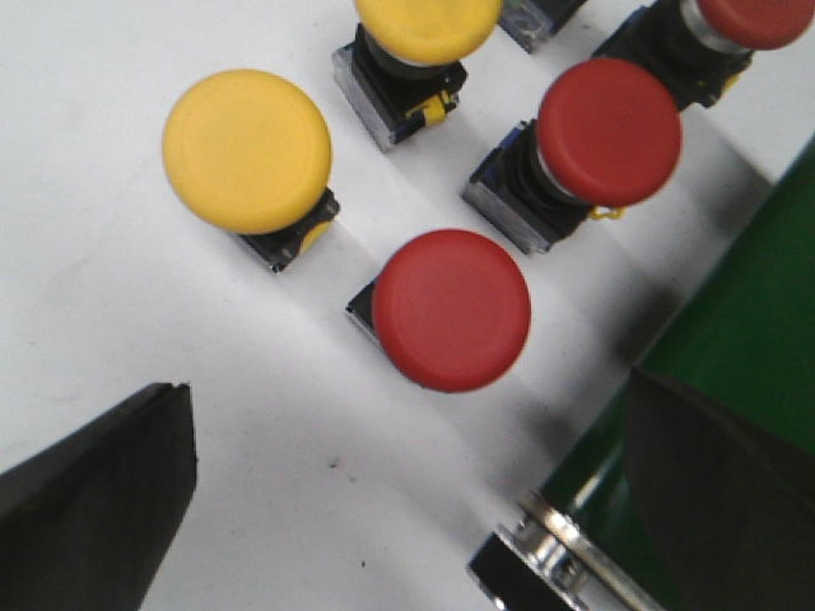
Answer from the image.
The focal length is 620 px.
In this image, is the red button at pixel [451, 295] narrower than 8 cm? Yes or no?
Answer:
yes
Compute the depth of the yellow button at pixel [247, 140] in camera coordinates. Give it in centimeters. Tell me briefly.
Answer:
It's roughly 14.3 cm from the lens.
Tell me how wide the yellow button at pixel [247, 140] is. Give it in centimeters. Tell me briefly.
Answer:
The yellow button at pixel [247, 140]: about 3.7 cm.
